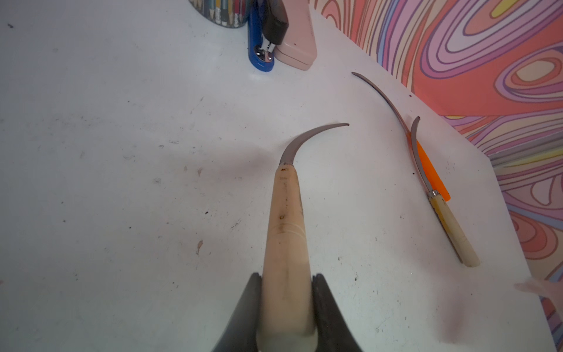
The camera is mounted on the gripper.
**Question:** Give the range difference of the point at (457,210) relative to the point at (178,323). I need it in millimetres.
**Answer:** Approx. 273 mm

**Question:** At what distance from the camera does the point at (463,262) appear (millimetres)?
**Answer:** Approx. 360 mm

**Question:** Which is closer: the point at (323,236), the point at (69,181)?
**Answer:** The point at (69,181)

**Question:** I'm checking: the point at (482,181) further than 1200 mm from the camera?
**Answer:** No

**Question:** From the point at (482,181), how far is the point at (69,181) (millimetres)?
**Answer:** Approx. 816 mm

**Question:** Work out how far the point at (110,120) is from the point at (178,323). I need it in millimetres.
**Answer:** Approx. 164 mm

